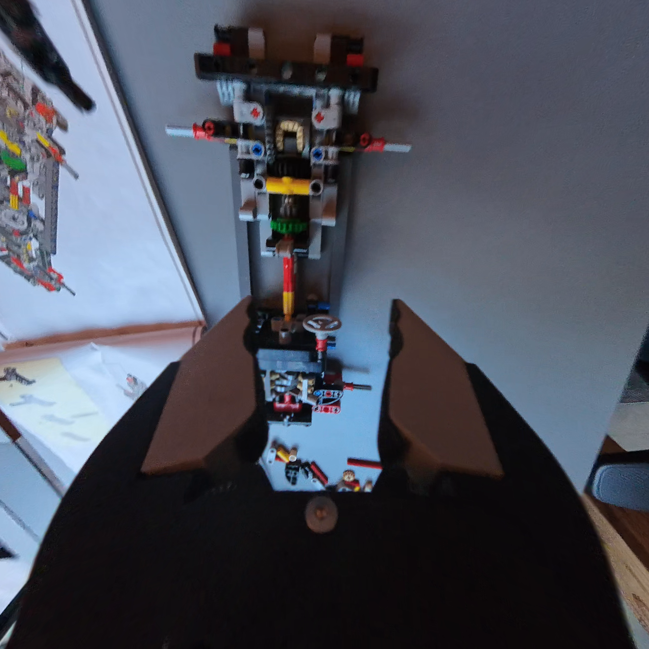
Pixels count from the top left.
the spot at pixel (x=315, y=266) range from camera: 20 centimetres.
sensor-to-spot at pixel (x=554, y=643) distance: 4 centimetres.
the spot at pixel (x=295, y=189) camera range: 15 centimetres.
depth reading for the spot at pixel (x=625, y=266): 18 centimetres.
